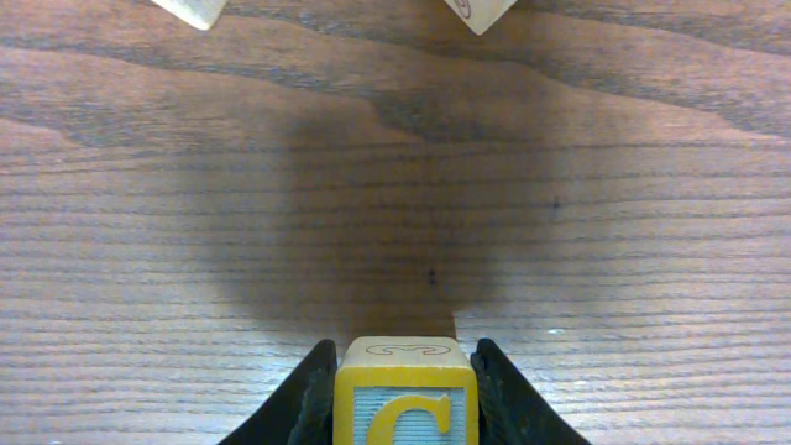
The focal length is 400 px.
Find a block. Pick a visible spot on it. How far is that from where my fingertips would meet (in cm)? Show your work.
Where the fingertips would meet: at (394, 365), depth: about 9.5 cm
Block: at (404, 377), depth: about 7.4 cm
Ahead = object depth - fingertip depth = 7.4 - 9.5 = -2.1 cm
Right of the fingertips: about 0.2 cm
Down from the fingertips: about -0.5 cm
Total distance = sqrt(ahead^2 + right^2 + down^2) = sqrt((-2.1)^2 + 0.2^2 + (-0.5)^2) = 2.2 cm
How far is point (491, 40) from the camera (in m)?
0.10
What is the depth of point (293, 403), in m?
0.07
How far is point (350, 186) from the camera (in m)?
0.11
